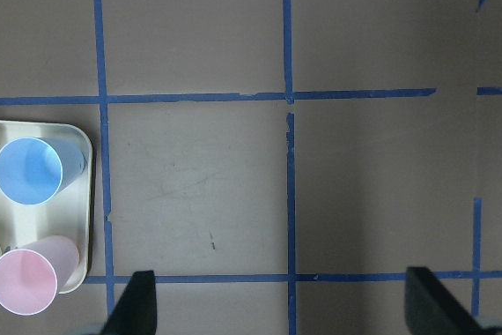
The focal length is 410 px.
<question>Is it a move to the right to line the TCP up with the pale blue cup?</question>
<answer>nope</answer>
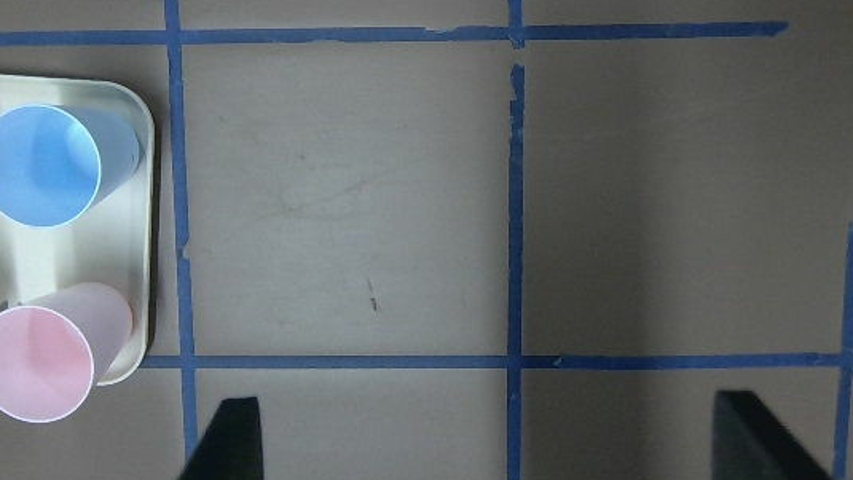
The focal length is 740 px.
<question>Is it a move to the right to line the TCP up with the pale blue cup?</question>
<answer>nope</answer>
